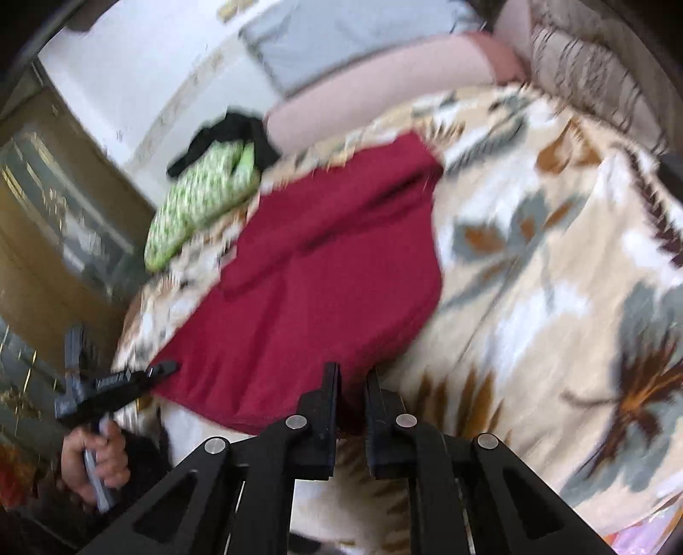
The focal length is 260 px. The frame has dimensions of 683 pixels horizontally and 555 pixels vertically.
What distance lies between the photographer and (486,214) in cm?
22.0

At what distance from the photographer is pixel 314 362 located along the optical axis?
20.8cm

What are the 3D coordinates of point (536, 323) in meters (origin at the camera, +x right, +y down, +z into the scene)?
(0.124, 0.014, 0.136)

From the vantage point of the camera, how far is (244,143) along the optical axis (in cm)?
69.4

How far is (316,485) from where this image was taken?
0.507 feet

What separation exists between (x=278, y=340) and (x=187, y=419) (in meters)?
0.176

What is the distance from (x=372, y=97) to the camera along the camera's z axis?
0.489m

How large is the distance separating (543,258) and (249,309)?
0.969 feet

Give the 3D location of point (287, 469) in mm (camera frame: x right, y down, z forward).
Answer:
(-15, 46, 61)

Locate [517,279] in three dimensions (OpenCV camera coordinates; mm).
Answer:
(115, -15, 147)

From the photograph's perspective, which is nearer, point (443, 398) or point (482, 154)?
point (443, 398)

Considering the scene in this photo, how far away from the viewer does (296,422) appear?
7.8 cm

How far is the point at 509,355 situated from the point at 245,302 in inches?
11.28

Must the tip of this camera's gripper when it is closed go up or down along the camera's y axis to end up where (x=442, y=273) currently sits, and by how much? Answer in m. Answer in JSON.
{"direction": "up", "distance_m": 0.060}

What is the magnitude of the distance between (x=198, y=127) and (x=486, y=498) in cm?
128.4

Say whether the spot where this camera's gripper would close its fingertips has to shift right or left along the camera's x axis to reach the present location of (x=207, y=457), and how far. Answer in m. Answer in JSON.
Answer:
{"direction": "left", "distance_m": 0.040}

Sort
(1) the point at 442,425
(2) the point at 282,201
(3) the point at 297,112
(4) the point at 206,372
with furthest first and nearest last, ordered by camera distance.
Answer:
1. (3) the point at 297,112
2. (2) the point at 282,201
3. (4) the point at 206,372
4. (1) the point at 442,425

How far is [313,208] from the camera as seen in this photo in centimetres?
36.2

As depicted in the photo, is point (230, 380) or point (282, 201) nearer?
point (230, 380)

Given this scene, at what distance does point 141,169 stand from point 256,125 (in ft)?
2.897

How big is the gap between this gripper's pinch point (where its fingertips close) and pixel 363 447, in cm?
6.5

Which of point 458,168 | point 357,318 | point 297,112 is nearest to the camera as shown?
point 357,318

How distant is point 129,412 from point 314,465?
0.546m

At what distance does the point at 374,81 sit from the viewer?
0.470 meters

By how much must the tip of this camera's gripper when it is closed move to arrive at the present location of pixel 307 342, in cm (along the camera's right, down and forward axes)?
(-3.3, -0.2, 9.8)

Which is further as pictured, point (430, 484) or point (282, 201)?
point (282, 201)

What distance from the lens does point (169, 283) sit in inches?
24.71
